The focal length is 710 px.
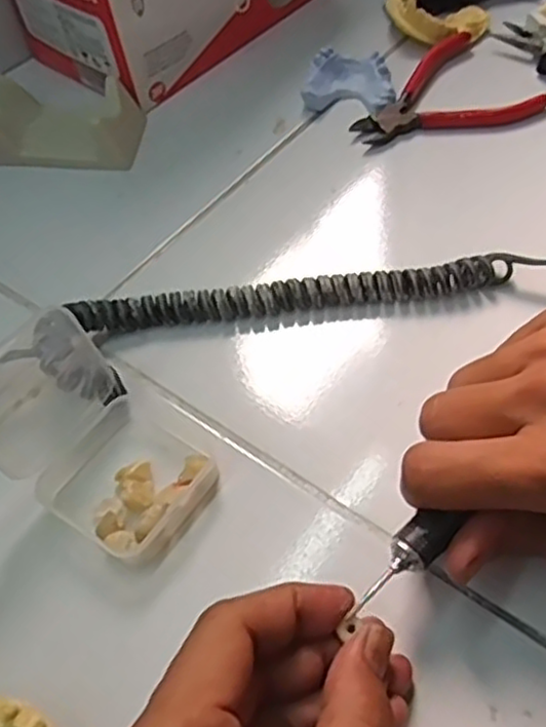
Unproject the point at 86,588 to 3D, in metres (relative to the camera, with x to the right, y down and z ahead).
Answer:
(-0.068, 0.085, 0.301)

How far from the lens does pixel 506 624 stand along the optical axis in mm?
268

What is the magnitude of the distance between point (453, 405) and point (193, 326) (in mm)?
143

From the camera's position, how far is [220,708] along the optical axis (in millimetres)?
207

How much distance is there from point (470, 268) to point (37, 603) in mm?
235

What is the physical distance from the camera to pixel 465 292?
34.9 cm

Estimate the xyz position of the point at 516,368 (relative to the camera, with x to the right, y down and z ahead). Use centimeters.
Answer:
(9.2, 0.2, 25.7)

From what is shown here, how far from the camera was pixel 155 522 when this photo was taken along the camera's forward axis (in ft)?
0.980

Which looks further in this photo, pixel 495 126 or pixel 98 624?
pixel 495 126

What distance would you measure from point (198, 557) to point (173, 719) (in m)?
0.100

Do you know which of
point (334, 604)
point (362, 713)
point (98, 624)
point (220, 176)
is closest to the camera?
point (362, 713)

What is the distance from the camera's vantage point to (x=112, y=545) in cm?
29.9

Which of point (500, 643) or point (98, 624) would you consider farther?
point (98, 624)

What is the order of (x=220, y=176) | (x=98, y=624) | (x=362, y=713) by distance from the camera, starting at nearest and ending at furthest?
(x=362, y=713), (x=98, y=624), (x=220, y=176)

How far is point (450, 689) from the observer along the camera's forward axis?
259 millimetres

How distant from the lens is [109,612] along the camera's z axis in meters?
0.294

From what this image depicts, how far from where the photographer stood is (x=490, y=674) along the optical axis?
0.260 meters

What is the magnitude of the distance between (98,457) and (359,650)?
0.145 m

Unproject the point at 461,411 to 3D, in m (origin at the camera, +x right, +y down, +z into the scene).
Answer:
(0.072, 0.018, 0.263)

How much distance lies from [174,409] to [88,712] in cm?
11.9

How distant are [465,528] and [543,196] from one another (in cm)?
25.9

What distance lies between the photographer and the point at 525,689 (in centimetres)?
25.6
